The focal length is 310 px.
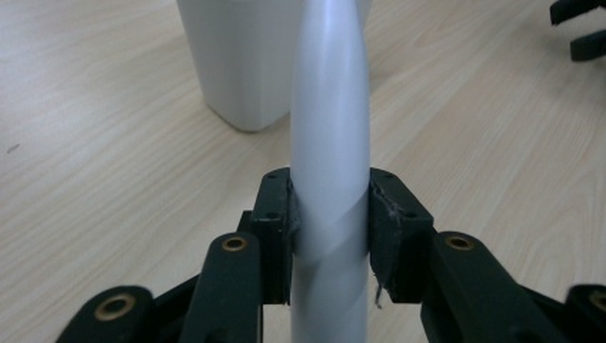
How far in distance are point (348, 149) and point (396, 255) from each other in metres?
0.031

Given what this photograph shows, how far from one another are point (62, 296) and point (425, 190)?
0.791ft

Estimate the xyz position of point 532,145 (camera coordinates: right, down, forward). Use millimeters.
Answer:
(201, -23, 269)

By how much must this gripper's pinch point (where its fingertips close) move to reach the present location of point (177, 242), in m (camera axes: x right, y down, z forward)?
(-0.088, 0.037, 0.081)

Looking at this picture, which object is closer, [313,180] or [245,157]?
[313,180]

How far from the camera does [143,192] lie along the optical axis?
211 millimetres

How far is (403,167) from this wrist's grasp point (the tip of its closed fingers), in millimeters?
147

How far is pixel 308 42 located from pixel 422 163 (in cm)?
18.5

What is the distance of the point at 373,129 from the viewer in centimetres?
26.1

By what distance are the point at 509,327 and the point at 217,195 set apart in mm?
191

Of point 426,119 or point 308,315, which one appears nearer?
point 308,315

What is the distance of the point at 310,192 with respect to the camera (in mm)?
90

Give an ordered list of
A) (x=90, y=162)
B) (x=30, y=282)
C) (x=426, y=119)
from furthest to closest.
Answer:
(x=426, y=119) → (x=90, y=162) → (x=30, y=282)

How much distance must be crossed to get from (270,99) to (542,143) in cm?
24.1

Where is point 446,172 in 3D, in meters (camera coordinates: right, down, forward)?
(0.113, 0.000, 0.244)

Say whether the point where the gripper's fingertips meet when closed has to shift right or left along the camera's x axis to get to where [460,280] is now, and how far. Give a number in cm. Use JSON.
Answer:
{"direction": "right", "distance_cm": 2.0}

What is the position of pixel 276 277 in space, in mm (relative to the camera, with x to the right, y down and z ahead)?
(-6, 26, 75)

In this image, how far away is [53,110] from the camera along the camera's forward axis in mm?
240

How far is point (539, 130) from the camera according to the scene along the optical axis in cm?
28.1

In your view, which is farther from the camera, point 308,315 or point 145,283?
point 145,283

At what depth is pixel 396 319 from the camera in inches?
7.21

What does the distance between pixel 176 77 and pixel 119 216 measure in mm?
133

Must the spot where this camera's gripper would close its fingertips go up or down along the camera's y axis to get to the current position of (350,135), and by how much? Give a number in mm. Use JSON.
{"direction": "up", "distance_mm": 18}

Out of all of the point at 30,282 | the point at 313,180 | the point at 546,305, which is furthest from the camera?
the point at 30,282

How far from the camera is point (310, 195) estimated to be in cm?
9.0

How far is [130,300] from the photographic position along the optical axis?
0.184 feet

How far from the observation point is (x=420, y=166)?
0.245 m
